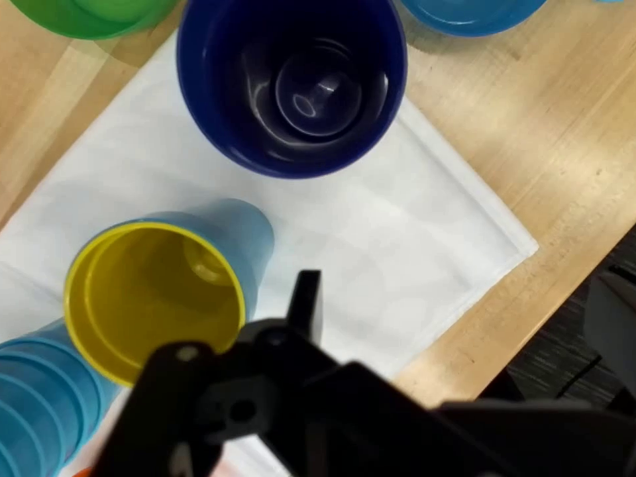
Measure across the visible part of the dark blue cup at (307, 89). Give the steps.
Actual span ≈ 8.6 cm
Opposite edges: (181, 89), (404, 89)
Apparent span = 404 - 181 = 223 px
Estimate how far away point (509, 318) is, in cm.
40.4
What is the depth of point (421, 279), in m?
0.392
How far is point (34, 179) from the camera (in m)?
0.372
